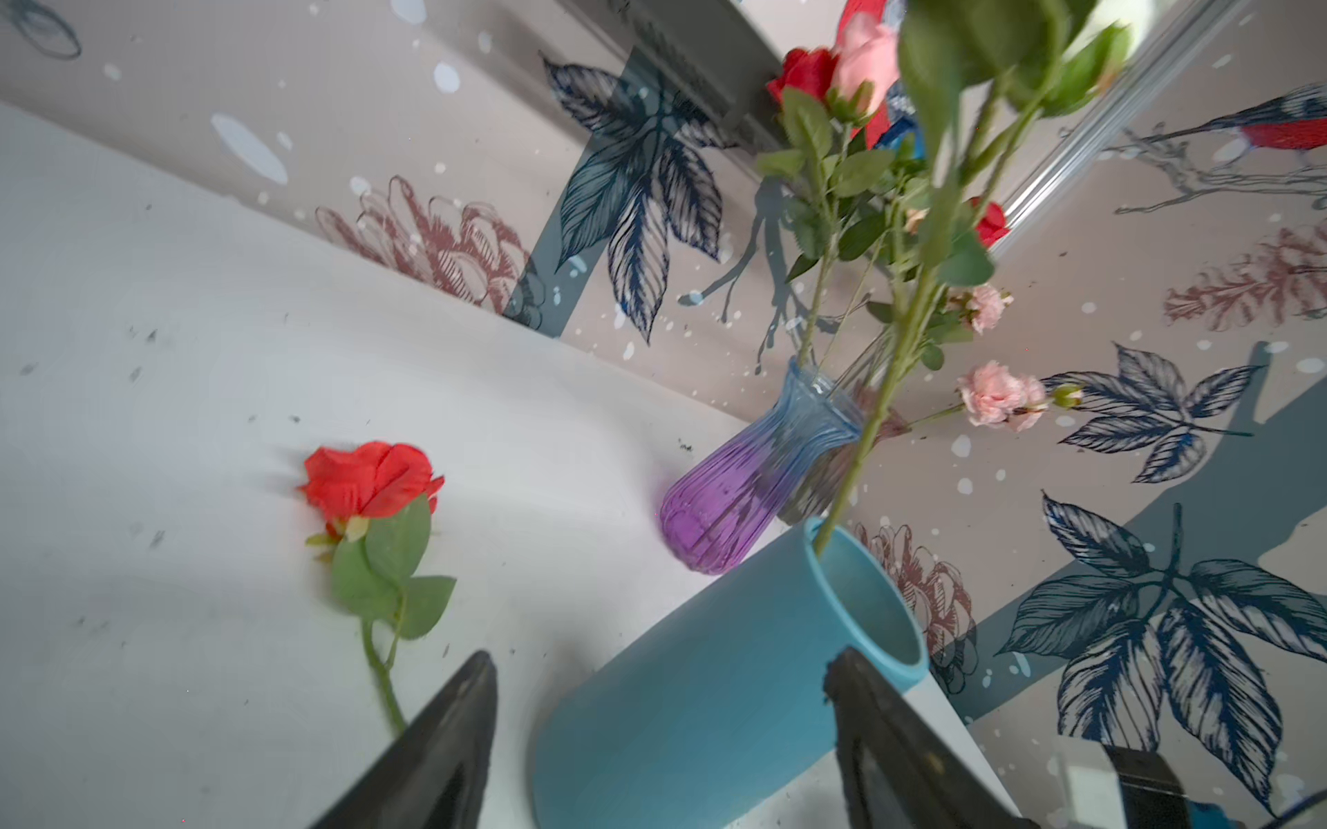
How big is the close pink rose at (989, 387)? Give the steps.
True span ~ 7.1 cm
Edges: (980, 366), (1005, 421)
Span in the image = sqrt((1005 - 980)**2 + (421 - 366)**2) = 60 px
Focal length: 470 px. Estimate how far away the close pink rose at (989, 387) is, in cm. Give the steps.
Depth = focal length * true span / span in the image = 470 * 7.1 / 60 = 55.6 cm
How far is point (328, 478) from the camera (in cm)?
28.3
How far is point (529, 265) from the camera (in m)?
0.617
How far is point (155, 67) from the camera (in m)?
0.403
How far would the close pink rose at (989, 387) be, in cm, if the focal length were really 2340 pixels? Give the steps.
Depth = focal length * true span / span in the image = 2340 * 7.1 / 60 = 276.9 cm
